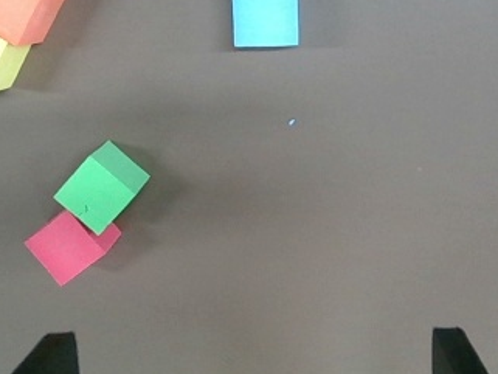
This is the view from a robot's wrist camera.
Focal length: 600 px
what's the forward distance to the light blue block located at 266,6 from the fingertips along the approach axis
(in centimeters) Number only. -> 41.0
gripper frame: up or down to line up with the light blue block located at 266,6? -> up
